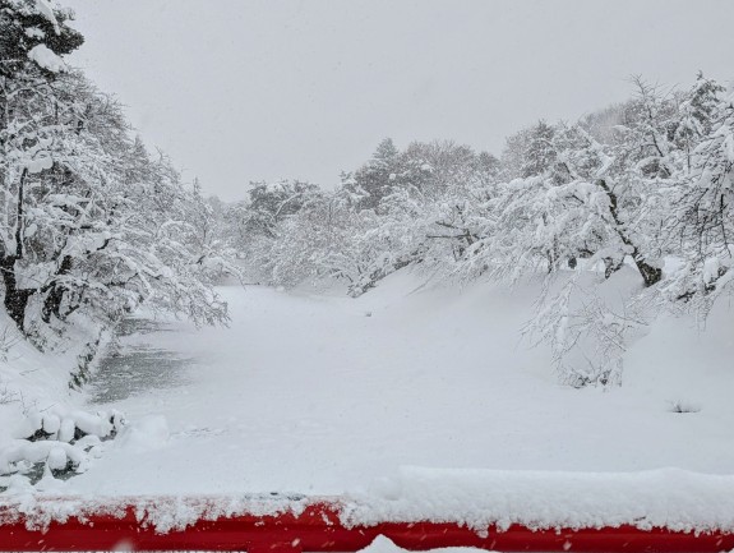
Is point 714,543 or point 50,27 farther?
point 50,27

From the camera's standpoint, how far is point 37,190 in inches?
533

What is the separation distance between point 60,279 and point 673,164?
45.3 feet

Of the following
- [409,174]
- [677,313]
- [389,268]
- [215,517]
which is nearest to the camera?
[215,517]

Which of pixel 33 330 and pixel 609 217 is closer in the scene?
pixel 33 330

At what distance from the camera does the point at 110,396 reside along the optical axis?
12177 millimetres

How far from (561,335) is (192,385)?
763cm

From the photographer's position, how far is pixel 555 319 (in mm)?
13571

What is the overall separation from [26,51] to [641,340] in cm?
1397

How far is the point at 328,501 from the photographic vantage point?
1830 millimetres

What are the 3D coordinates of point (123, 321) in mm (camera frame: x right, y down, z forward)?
(-7915, 1438, 19546)

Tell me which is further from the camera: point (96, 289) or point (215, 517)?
point (96, 289)

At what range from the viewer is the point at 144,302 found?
605 inches

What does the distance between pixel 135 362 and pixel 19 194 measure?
18.3 ft

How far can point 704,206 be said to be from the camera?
689cm

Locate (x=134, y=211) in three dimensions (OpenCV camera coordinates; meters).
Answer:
(-6.20, -1.73, 16.10)

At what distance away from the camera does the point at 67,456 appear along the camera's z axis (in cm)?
765

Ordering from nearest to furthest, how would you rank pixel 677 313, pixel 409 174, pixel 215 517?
pixel 215 517, pixel 677 313, pixel 409 174

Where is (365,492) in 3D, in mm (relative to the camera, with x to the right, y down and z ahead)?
(-14, 626, 1852)

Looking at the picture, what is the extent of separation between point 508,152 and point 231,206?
28537 mm

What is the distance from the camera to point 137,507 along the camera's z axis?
5.66 feet

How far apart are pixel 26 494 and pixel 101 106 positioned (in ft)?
61.5

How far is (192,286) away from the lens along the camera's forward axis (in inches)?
622
